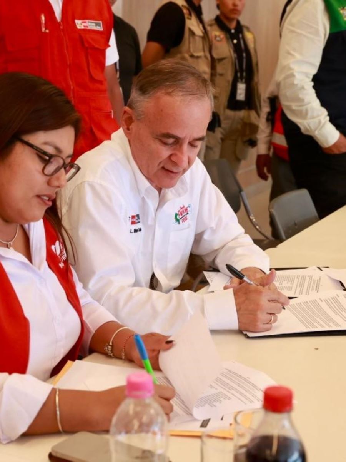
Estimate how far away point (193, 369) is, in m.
1.359
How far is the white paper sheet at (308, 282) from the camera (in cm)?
203.3
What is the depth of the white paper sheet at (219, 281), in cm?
208.0
